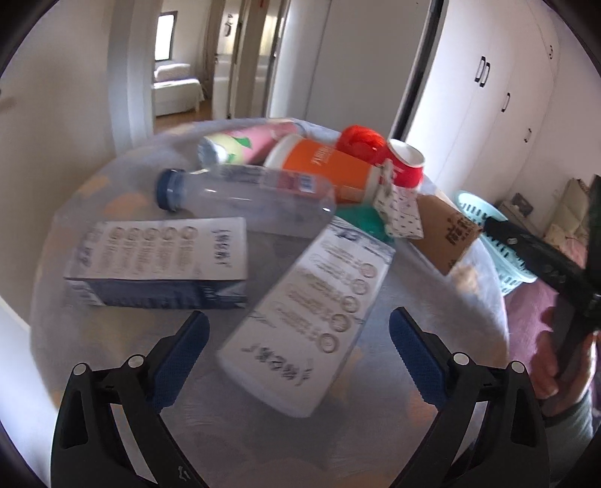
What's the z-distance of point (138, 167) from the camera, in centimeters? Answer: Approximately 23.6 centimeters.
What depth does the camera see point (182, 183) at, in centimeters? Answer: I'd estimate 17.8 centimeters.
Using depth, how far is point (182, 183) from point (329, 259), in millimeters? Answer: That's roughly 140 millimeters.
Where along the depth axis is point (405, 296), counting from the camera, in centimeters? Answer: It's roughly 18.9 centimeters from the lens.
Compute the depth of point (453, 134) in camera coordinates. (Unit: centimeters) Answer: Close to 65.8 centimeters.
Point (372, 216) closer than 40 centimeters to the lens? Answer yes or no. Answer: Yes
